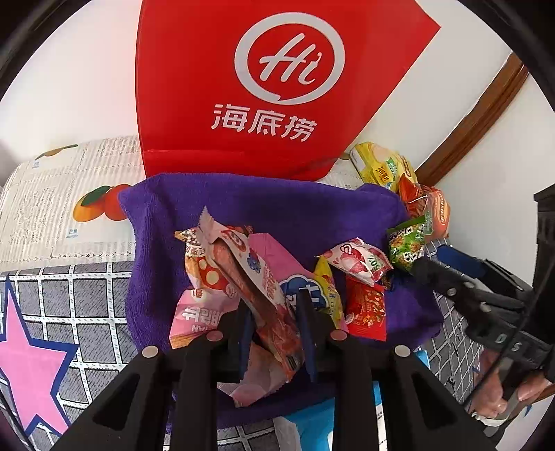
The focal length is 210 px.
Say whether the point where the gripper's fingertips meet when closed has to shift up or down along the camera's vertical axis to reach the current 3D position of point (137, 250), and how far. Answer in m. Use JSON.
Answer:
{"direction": "up", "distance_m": 0.028}

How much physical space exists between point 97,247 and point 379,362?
229 mm

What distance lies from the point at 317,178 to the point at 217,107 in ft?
0.539

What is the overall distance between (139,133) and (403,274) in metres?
0.335

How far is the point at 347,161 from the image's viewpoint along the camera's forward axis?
1.176 ft

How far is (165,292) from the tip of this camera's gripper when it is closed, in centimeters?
7.9

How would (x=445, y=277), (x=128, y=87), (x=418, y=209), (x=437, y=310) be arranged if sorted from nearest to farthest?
(x=445, y=277) → (x=128, y=87) → (x=437, y=310) → (x=418, y=209)

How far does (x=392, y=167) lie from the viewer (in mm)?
308

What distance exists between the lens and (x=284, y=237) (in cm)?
22.1

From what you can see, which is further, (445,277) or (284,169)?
(284,169)

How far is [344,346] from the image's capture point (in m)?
0.070

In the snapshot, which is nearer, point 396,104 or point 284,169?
point 284,169

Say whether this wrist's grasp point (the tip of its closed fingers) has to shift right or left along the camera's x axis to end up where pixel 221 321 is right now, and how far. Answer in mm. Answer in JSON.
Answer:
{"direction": "left", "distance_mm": 24}

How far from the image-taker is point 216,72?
4.47 inches

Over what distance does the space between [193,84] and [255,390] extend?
22.3cm

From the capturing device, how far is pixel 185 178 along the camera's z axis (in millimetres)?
177

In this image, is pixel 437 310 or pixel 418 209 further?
pixel 418 209

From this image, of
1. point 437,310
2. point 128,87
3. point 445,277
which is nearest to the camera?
point 445,277

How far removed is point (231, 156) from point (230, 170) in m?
0.016

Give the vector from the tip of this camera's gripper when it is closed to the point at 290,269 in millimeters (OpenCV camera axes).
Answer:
(11, -16, 11)

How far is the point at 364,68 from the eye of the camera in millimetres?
122

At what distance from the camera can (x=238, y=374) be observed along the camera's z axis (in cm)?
6.7

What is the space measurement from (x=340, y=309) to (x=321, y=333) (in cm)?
6.4

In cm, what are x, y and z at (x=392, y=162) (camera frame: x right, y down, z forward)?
(20.9, -13.8, 31.3)

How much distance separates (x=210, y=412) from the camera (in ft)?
0.143

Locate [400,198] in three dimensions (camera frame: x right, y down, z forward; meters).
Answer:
(0.211, -0.071, 0.305)

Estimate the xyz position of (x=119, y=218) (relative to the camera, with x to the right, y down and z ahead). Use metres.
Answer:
(-0.154, -0.023, 0.173)
